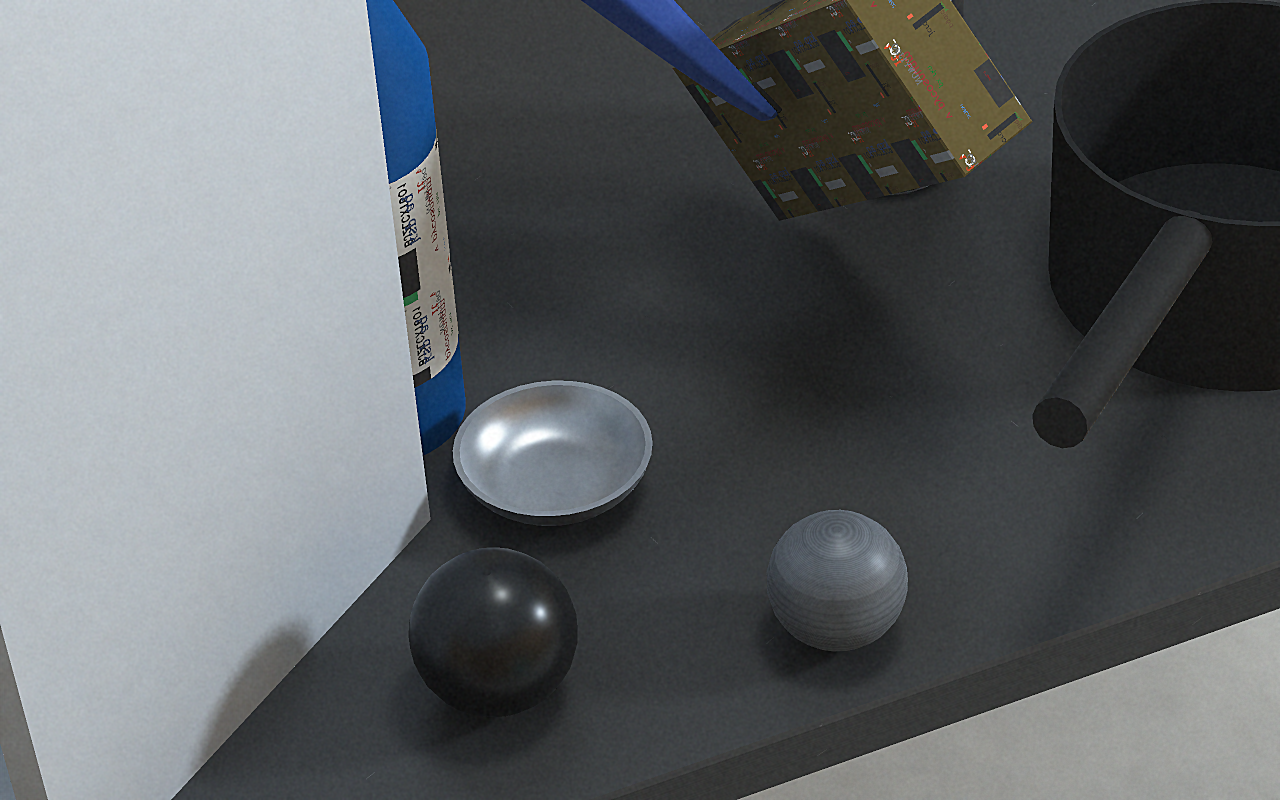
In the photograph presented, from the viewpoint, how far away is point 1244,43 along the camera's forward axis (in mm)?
1345

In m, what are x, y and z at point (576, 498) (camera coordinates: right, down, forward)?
(-0.027, 0.042, 1.233)

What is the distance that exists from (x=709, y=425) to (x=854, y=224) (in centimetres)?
15.7

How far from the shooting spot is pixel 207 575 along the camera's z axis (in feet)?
3.579

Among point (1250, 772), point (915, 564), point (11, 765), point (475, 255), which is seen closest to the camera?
point (11, 765)

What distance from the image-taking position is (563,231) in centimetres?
137.8

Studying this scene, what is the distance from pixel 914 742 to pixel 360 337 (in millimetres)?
1086

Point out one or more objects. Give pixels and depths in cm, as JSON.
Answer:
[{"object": "ball", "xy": [493, 632], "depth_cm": 110.2}, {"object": "box", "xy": [860, 100], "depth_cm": 117.2}]

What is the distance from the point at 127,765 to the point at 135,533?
0.102 meters

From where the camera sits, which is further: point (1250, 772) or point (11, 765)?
point (1250, 772)

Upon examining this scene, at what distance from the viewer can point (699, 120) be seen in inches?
56.70

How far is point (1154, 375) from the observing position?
1282mm

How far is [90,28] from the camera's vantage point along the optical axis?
36.28 inches

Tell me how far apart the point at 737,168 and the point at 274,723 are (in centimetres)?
40.5

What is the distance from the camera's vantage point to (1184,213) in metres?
1.216

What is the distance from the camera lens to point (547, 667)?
1113mm

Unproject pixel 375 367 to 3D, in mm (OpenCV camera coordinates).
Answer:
(-106, -13, 1150)

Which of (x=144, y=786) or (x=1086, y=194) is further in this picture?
(x=1086, y=194)
